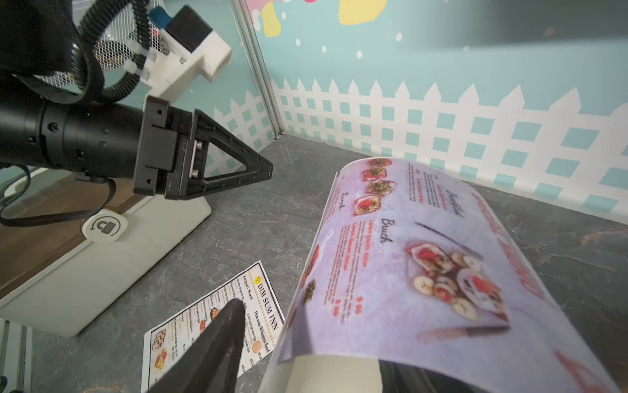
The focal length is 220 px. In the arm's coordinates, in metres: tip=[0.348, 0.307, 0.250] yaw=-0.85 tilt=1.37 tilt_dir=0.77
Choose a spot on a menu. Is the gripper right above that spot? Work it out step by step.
Menu: pixel (171, 337)
Where the gripper would land: (310, 316)
Error right in the image ~ -0.275 m
Error up in the image ~ 0.093 m (as if seen from straight overhead; perspective puts the point's pixel below the landing spot)
Image right, in the arm's axes = (cos(yaw), sin(yaw)) = (cos(-0.85), sin(-0.85)) = (0.660, -0.751)
Image up, in the arm's axes = (-sin(yaw), cos(yaw)) = (0.751, 0.660)
Move = error right * image right + error up * image up = -0.275 * (0.660, -0.751) + 0.093 * (0.751, 0.660) = (-0.112, 0.268) m
Goal = tip + move = (0.348, 0.307) + (-0.112, 0.268) = (0.236, 0.575) m
Length of the move = sqrt((-0.112)**2 + 0.268**2) = 0.290 m
Lined up (within 0.02 m)? 0.290 >= 0.02, so no
